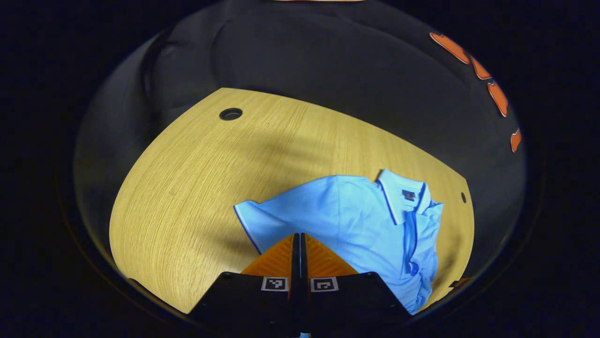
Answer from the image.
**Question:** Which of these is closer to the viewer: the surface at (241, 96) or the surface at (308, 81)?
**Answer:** The surface at (308, 81)

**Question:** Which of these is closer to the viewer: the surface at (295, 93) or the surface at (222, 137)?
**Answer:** The surface at (222, 137)

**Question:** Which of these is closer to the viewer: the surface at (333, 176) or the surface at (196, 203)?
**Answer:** The surface at (196, 203)

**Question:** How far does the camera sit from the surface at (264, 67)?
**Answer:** Roughly 29.2 cm

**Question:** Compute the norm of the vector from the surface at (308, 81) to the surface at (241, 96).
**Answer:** Roughly 20.3 cm

